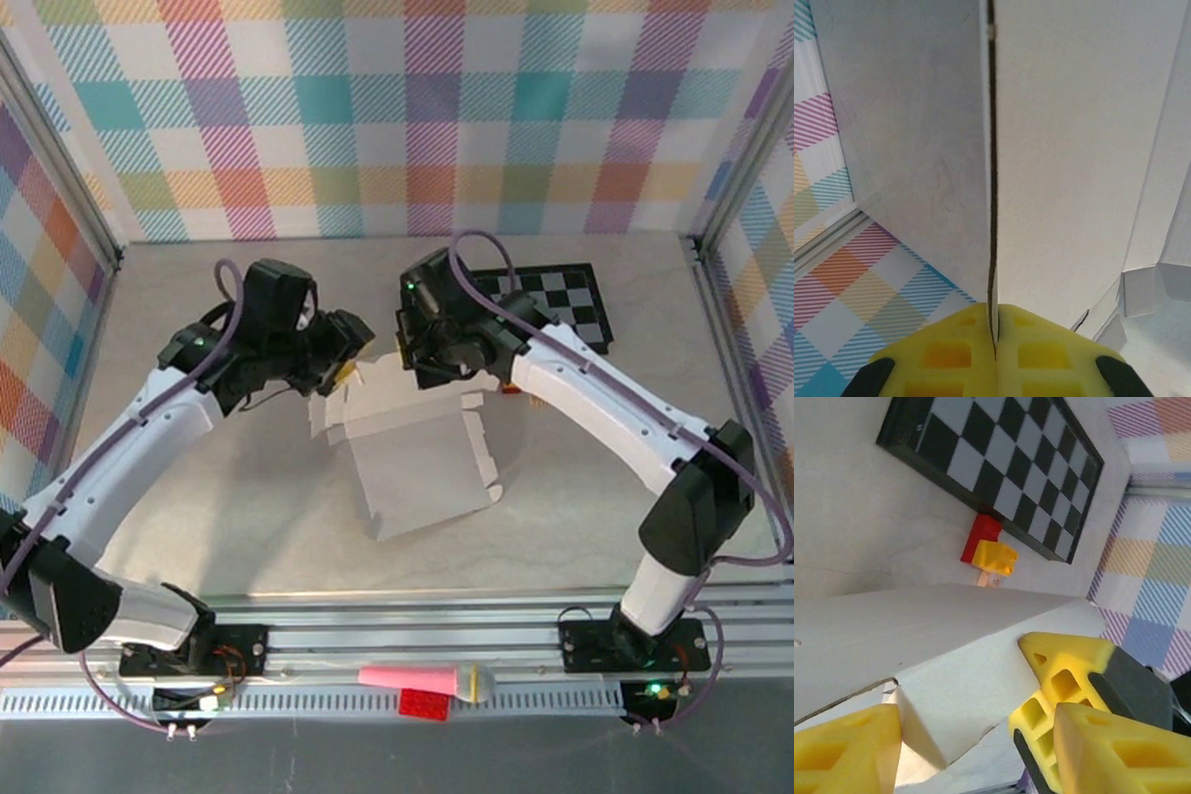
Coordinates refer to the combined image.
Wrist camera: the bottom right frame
**Question:** Tell me how far into the scene the red block at pixel (x=979, y=536) sits, measured from the camera. Roughly is fine.
**Answer:** 0.42 m

**Question:** how much further forward from the gripper tips to the yellow block at pixel (x=995, y=558)
Roughly is fine.
**Answer:** 0.31 m

**Question:** The yellow block at pixel (x=995, y=558): left or right of the hand?
**Answer:** Right

**Question:** For this frame, decide whether the end effector is aligned with the red block at pixel (x=979, y=536) to within 0.022 m. Yes or no?
**Answer:** No

